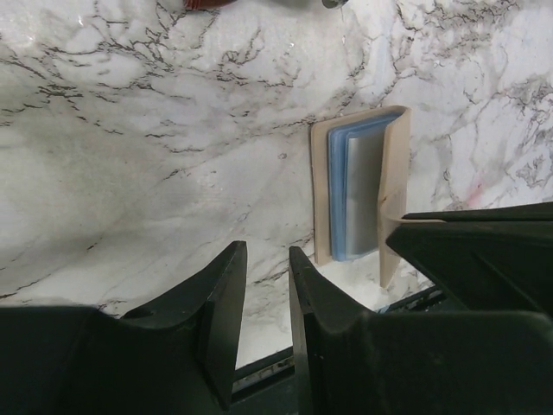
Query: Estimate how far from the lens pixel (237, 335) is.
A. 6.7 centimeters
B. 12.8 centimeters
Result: B
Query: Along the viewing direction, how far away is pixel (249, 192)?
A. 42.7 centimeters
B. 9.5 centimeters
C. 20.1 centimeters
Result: C
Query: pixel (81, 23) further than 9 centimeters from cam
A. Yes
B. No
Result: A
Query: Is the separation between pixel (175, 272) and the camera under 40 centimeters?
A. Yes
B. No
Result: A
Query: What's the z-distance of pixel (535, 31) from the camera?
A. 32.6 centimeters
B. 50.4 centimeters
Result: A
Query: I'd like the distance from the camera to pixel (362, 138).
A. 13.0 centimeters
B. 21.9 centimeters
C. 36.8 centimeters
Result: B
